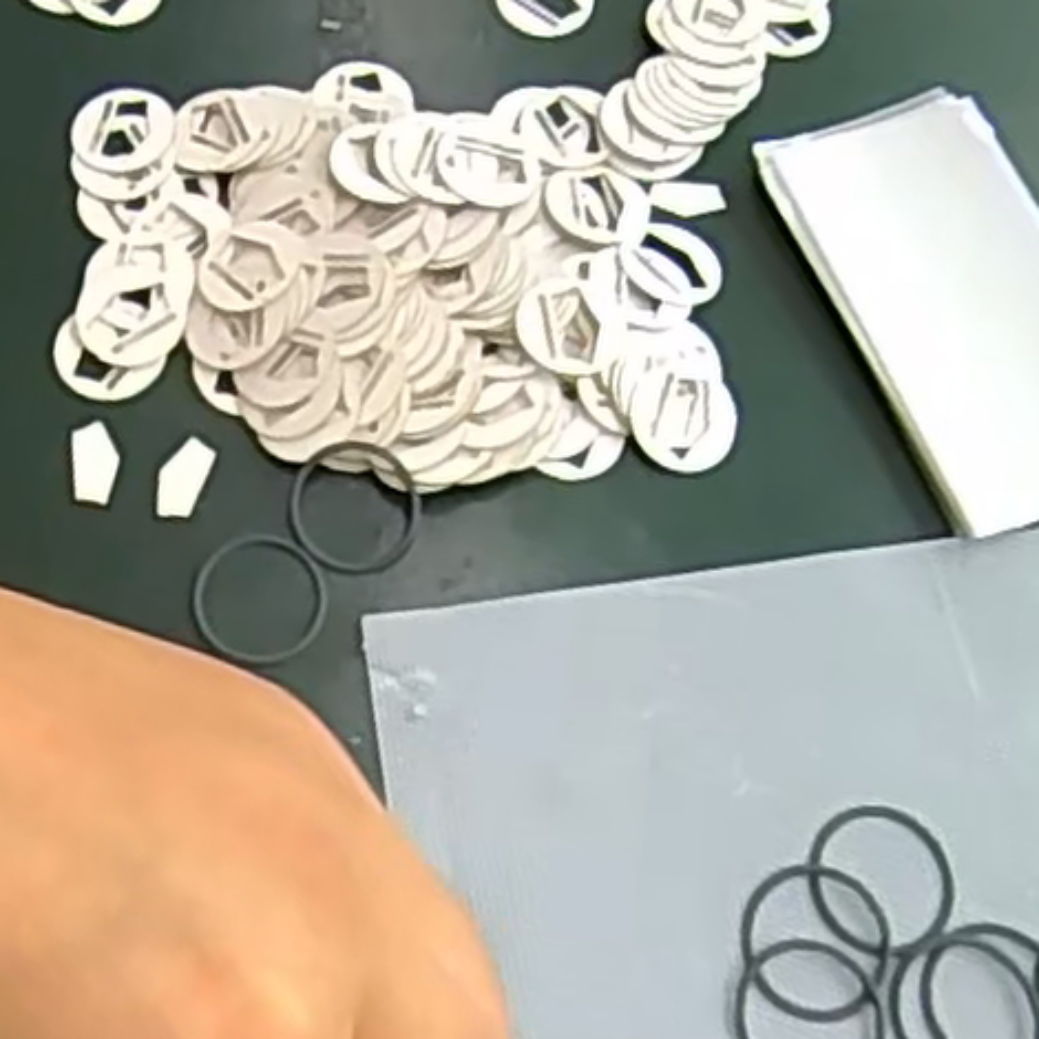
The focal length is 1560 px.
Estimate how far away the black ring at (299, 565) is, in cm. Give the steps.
Opposite edges: (187, 602), (330, 602)
Physical size ~ 2.2 cm
Size in the image = 330 - 187 = 143 px
Depth = focal length * physical size / size in the image = 1560 * 2.2 / 143 = 24.0 cm
